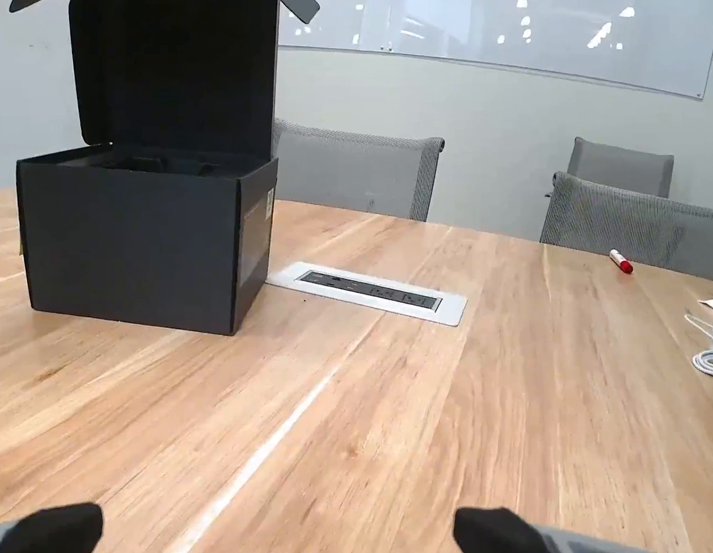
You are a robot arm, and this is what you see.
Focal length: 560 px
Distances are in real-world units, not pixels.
The vector from pixel (471, 214) to pixel (463, 73) has a length of 0.68 meters.
The vector from pixel (62, 155) to pixel (349, 96) has a length of 2.58 meters.
The vector from pixel (664, 36) to pixel (653, 361) has a length of 2.43 meters.
The distance from the camera to pixel (471, 214) is 2.94 meters.
Ranking pixel (349, 96) and pixel (653, 361) by depth, the farther comes out as pixel (349, 96).
Of pixel (49, 108) and pixel (463, 73), the one with the larger depth is pixel (463, 73).
Pixel (664, 36) appears at a camera distance of 2.50 meters.
